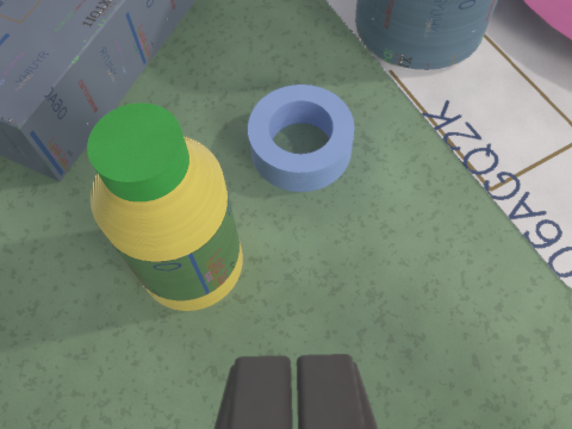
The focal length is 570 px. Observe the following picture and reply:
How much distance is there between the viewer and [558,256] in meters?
0.264

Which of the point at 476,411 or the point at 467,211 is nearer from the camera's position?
the point at 476,411

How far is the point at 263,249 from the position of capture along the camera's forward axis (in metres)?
0.271

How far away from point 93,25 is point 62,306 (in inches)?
5.32

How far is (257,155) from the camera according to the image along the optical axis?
27.3 centimetres

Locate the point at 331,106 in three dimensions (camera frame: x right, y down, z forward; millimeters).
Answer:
(23, -54, 284)

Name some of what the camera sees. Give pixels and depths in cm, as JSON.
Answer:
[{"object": "bottle", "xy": [165, 206], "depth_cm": 18.7}, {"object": "box", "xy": [36, 72], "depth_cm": 26.2}]

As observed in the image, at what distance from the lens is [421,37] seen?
0.947 feet

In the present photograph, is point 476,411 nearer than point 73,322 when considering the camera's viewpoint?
Yes

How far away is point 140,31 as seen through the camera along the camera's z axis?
30.4 cm

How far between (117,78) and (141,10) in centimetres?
3.8

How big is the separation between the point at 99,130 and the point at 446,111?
192mm

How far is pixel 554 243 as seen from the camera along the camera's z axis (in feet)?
0.875

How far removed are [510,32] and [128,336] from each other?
266mm

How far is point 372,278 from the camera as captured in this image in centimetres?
26.3

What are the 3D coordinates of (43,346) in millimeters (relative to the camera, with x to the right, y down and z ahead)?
(-108, 59, 253)

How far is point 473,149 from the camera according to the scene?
0.291 m
